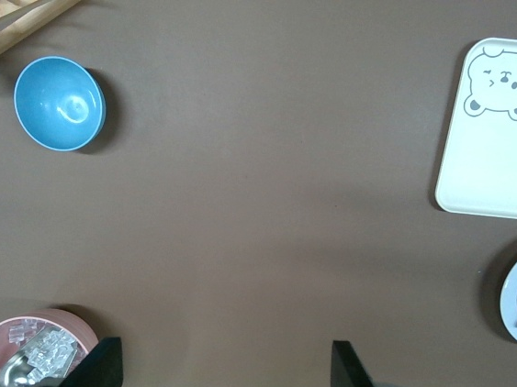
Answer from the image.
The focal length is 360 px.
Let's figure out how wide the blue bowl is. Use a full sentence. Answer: The blue bowl has a width of 133 mm.
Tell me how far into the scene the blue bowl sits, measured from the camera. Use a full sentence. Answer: In this image, the depth of the blue bowl is roughly 566 mm.
